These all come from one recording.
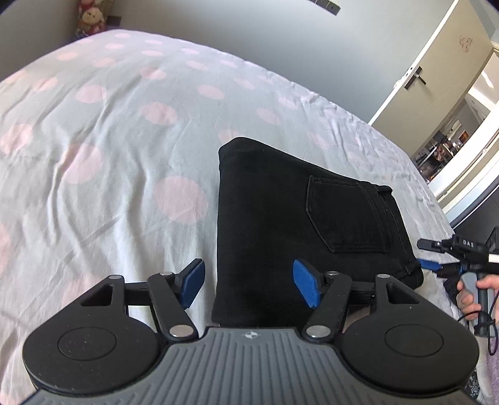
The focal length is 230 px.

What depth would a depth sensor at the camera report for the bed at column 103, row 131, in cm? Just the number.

26.2

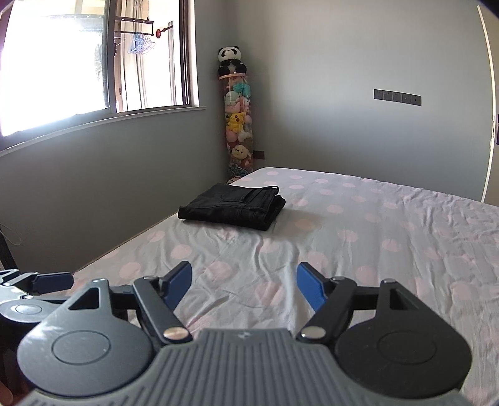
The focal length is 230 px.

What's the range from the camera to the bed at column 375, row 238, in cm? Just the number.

68.5

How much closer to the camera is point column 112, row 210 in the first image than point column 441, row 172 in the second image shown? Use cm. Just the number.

119.0

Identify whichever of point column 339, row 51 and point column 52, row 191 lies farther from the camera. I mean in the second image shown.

point column 339, row 51

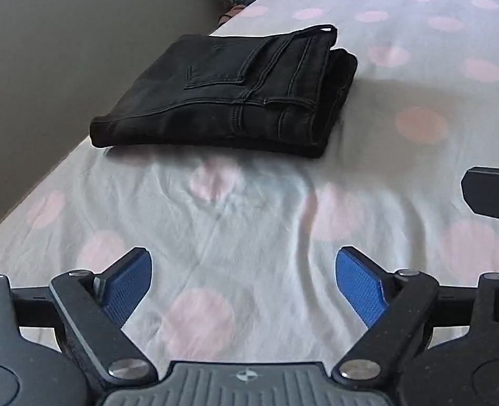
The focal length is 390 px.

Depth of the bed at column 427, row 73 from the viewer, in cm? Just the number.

53.0

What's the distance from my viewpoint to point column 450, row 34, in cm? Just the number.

60.1

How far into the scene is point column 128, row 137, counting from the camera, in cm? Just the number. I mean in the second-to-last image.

144.7

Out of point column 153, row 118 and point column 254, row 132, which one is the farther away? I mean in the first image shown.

point column 254, row 132

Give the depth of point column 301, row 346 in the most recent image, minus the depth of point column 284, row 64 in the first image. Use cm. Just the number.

-121.1

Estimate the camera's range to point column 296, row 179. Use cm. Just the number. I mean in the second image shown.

126.4

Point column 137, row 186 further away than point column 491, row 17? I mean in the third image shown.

no

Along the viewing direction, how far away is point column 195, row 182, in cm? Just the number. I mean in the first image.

29.0

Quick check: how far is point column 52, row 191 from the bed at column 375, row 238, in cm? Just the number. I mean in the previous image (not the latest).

167.9

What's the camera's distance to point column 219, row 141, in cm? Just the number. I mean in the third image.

45.1

